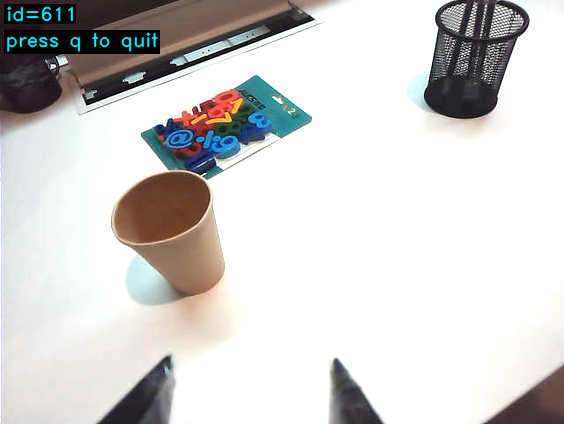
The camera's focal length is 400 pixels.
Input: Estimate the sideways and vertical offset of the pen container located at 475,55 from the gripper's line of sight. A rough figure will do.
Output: 8 inches to the right; 1 inch up
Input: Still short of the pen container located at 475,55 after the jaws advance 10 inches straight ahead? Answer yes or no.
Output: yes
